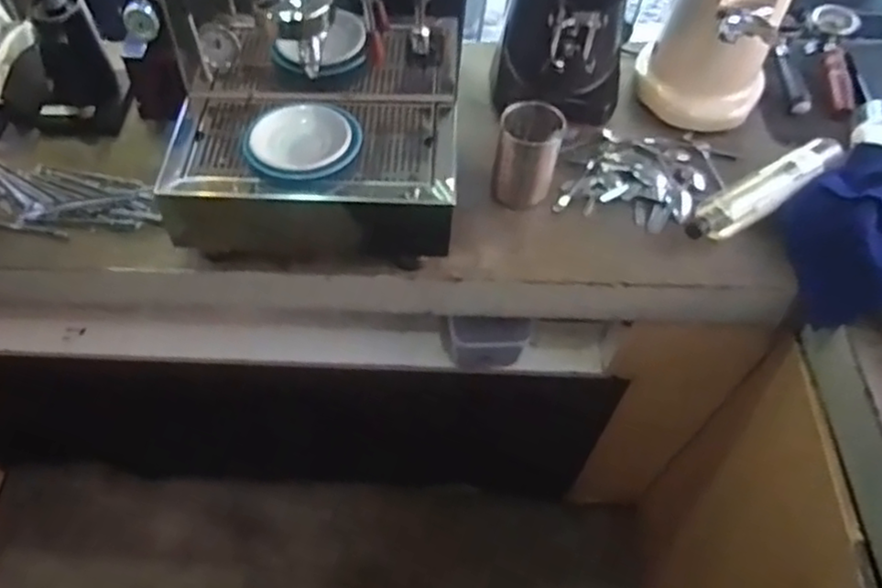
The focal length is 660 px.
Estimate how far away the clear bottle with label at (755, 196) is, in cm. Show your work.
Edge pixels: (689, 235), (842, 148)
Physical span ~ 26.7 cm
Span in pixels = sqrt((842 - 689)**2 + (235 - 148)**2) = 176 px
Depth = focal length * physical span / span in pixels = 660 * 26.7 / 176 = 100.1 cm
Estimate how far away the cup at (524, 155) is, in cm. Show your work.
Edge pixels: (536, 101), (521, 210)
Physical span ~ 17.0 cm
Span in pixels = sqrt((536 - 521)**2 + (210 - 101)**2) = 110 px
Depth = focal length * physical span / span in pixels = 660 * 17.0 / 110 = 102.0 cm
